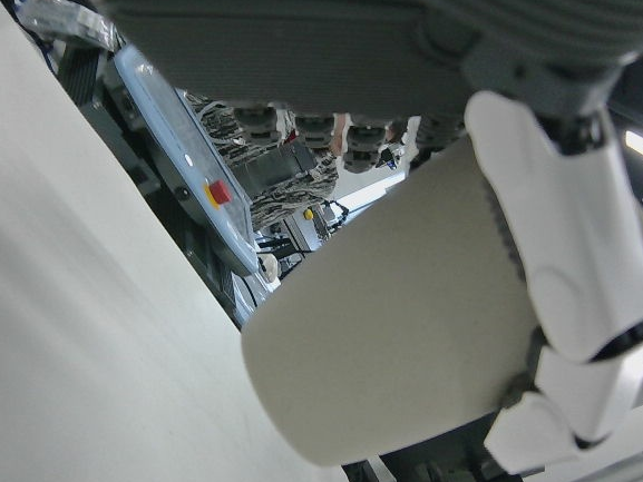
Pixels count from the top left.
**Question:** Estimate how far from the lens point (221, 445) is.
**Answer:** Point (221, 445) is at a depth of 37.3 cm.

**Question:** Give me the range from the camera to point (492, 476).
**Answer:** Point (492, 476) appears at a camera distance of 107.9 cm.

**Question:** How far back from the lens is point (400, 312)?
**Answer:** The distance from the camera to point (400, 312) is 11.9 cm.

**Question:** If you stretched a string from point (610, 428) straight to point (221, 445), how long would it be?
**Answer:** From point (610, 428) to point (221, 445) it is 32.9 cm.

